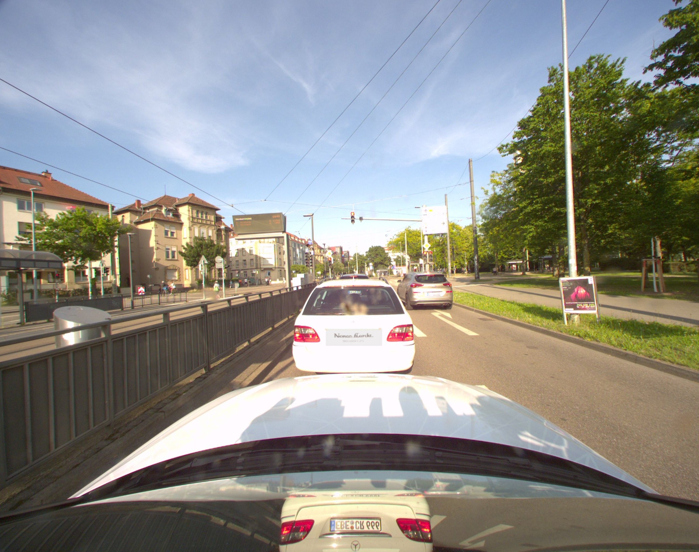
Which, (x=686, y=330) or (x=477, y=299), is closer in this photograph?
(x=686, y=330)

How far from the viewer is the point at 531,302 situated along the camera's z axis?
34.0 feet

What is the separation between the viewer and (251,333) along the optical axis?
17.3ft

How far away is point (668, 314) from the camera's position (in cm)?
667

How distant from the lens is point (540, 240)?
15.8 m

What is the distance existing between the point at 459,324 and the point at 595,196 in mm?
11756

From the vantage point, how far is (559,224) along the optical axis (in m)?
14.1

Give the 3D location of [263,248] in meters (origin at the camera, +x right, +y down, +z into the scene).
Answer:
(-25.95, -7.36, 74.49)

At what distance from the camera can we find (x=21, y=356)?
6.25 metres

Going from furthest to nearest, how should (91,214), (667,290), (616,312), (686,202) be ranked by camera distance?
1. (91,214)
2. (667,290)
3. (686,202)
4. (616,312)

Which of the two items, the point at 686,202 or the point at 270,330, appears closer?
the point at 270,330

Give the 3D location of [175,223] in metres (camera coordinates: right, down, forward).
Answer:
(-32.21, -9.02, 47.20)

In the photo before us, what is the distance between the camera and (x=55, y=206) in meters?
33.6

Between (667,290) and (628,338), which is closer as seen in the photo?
(628,338)

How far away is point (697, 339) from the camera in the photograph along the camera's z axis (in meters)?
4.57

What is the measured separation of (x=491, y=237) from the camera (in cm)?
2186

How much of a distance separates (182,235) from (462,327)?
53.6 meters

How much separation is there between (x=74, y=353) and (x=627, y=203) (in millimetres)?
21481

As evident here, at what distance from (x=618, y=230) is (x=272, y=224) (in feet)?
59.4

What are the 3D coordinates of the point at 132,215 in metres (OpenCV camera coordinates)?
(-38.62, -10.14, 45.58)

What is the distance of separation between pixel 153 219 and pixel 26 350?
46.1 meters

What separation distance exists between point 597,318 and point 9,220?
171ft

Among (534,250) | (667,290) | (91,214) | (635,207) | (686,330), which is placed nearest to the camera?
(686,330)
